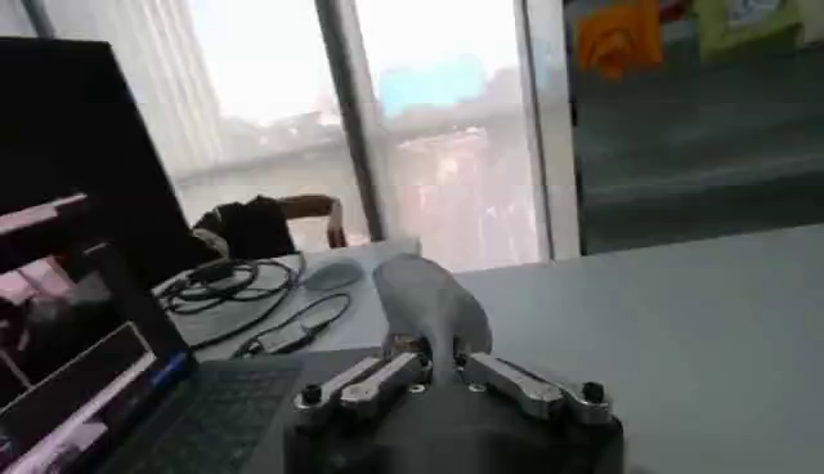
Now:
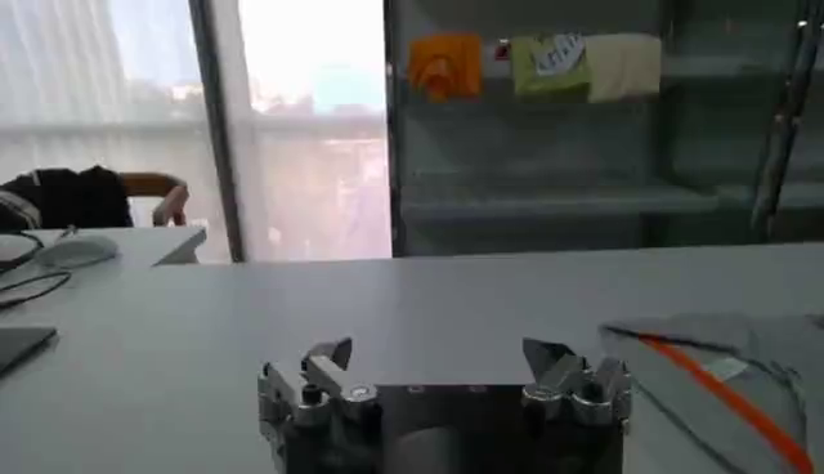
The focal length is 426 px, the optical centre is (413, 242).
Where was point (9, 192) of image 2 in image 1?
[204, 229]
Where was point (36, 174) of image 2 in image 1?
[218, 210]
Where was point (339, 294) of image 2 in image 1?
[639, 289]
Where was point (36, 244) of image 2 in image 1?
[285, 270]
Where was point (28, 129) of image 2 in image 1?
[198, 171]
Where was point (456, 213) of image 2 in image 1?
[638, 193]
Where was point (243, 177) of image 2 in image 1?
[383, 187]
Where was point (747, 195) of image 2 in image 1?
out of view
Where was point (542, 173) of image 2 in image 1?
[712, 138]
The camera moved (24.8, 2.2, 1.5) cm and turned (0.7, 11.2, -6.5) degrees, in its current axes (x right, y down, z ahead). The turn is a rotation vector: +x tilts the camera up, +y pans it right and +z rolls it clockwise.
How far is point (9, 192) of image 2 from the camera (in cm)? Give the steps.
Match in image 1: (204, 229)
Lens distortion: small
Corrected for the turn = (204, 229) rotated by (-0.7, -11.2, 6.5) degrees = (92, 201)
Shift in x = 92 - 9 = 83 px
Pixels from centre = 92 - 413 = -321 px
Depth = (focal length · move right - pixels from centre · move ahead) / shift = (426 · 24.8 - (-321) · 1.5) / 83 = (10564.8 - (-481.5)) / 83 = 11046.3 / 83 = 133.1 cm
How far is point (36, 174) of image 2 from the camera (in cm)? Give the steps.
Match in image 1: (218, 210)
Lens distortion: small
Corrected for the turn = (218, 210) rotated by (-0.7, -11.2, 6.5) degrees = (112, 182)
Shift in x = 112 - 36 = 76 px
Pixels from centre = 112 - 413 = -301 px
Depth = (focal length · move right - pixels from centre · move ahead) / shift = (426 · 24.8 - (-301) · 1.5) / 76 = (10564.8 - (-451.5)) / 76 = 11016.3 / 76 = 145.0 cm
